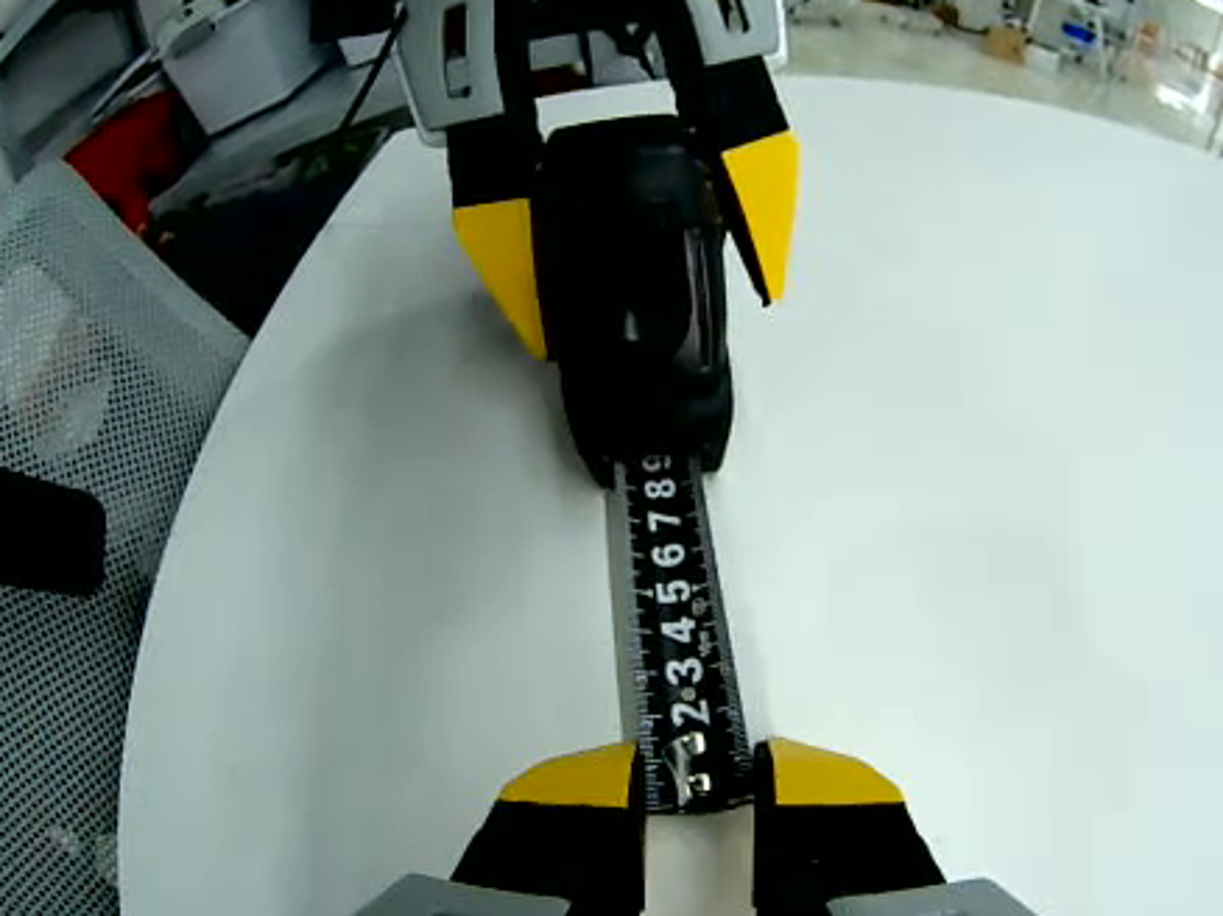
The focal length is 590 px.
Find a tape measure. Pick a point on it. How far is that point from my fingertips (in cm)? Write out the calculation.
Where the fingertips would meet: pixel (719, 722), depth ~ 12.5 cm
Tape measure: pixel (691, 738), depth ~ 11.6 cm
Forward = object depth - fingertip depth = 11.6 - 12.5 = -0.9 cm
Right of the fingertips ~ -0.6 cm
Down from the fingertips ~ -0.1 cm
Distance = sqrt(forward**2 + right**2 + down**2) = sqrt((-0.9)**2 + (-0.6)**2 + (-0.1)**2) = 1.1 cm
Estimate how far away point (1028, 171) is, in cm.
30.3
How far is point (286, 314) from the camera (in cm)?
24.1
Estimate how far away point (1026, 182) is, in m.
0.294
